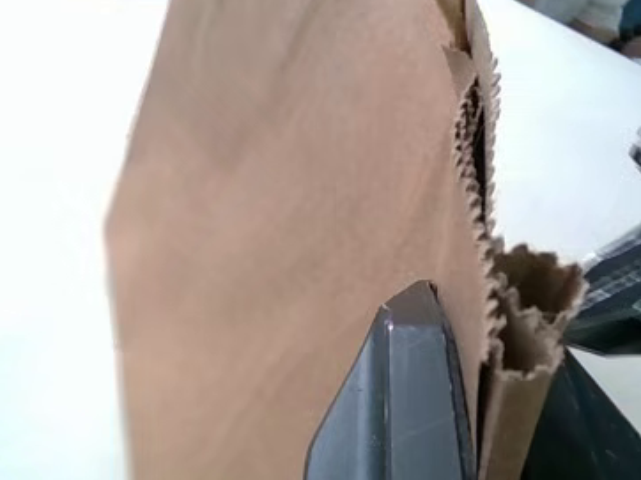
**Question:** Compare the bag @ column 307, row 197 with pixel column 82, row 222: which one is closer to the camera?
**Answer:** The bag @ column 307, row 197 sits closer.

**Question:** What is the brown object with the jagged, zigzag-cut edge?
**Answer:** A paper bag

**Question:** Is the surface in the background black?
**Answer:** No, the surface in the background is white.

**Question:** From where this photo was taken, how far away is pixel column 131, row 355?
**Answer:** Somewhere near 8.3 in.

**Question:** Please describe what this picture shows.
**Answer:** The picture shows a close view of a brown paper item with a serrated edge, positioned between dark gripper fingers above a white surface.

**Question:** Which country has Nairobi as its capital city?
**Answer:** Kenya

